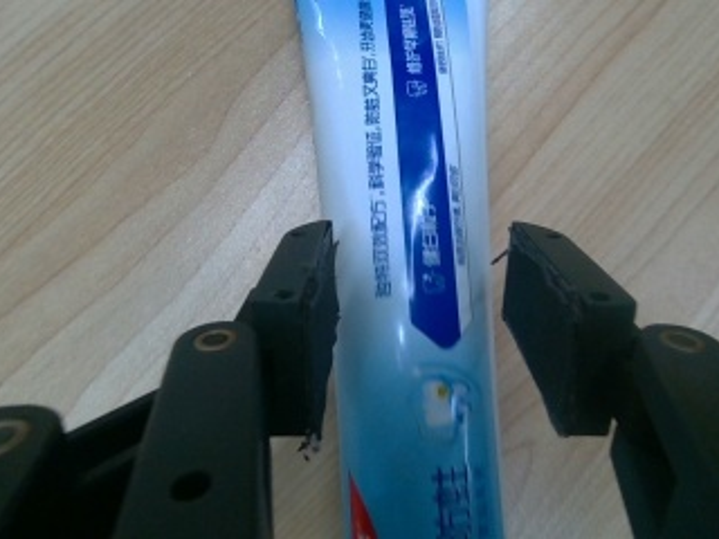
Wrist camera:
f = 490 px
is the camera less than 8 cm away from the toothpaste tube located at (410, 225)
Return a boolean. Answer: false
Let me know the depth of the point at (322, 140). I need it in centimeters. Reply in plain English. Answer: It's about 12.5 cm away.
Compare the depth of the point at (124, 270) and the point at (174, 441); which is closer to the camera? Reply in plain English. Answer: The point at (174, 441) is in front.
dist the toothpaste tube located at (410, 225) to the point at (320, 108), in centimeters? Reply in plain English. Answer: 4.4 cm or so.
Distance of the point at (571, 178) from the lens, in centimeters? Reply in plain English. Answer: I'd estimate 14.0 cm.
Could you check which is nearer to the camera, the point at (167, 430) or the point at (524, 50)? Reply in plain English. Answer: The point at (167, 430) sits closer.
